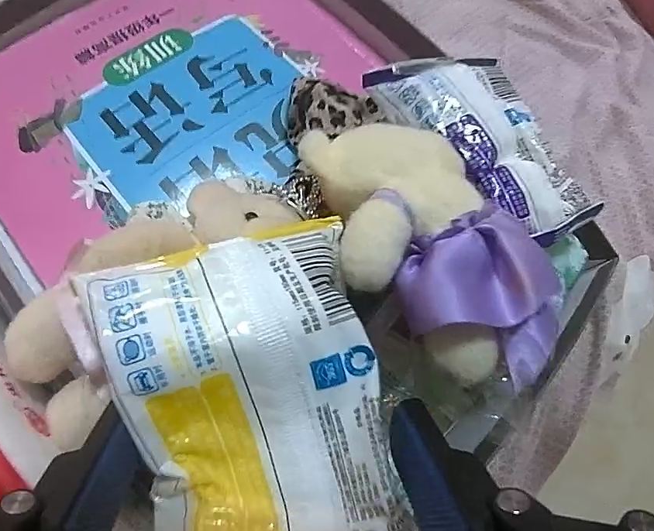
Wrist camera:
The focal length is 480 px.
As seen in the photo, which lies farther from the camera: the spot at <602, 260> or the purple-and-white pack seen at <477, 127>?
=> The spot at <602, 260>
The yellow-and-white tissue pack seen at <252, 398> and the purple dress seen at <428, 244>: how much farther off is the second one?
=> Around 2.7 centimetres
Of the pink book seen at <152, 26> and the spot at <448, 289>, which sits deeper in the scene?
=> The pink book seen at <152, 26>
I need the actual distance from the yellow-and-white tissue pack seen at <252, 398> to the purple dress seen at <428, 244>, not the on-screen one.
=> Around 6.2 centimetres
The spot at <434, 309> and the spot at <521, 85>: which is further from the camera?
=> The spot at <521, 85>
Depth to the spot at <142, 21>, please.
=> Around 21.9 centimetres
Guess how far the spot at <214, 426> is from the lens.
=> Around 9.8 centimetres
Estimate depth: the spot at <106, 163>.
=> Around 19.3 centimetres
